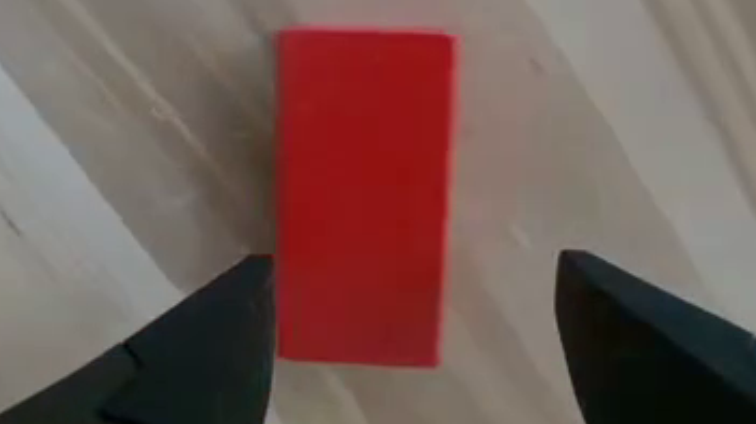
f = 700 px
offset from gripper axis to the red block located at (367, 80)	left 1 cm, then up 3 cm
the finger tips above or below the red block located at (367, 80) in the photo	below
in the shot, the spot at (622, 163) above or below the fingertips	above
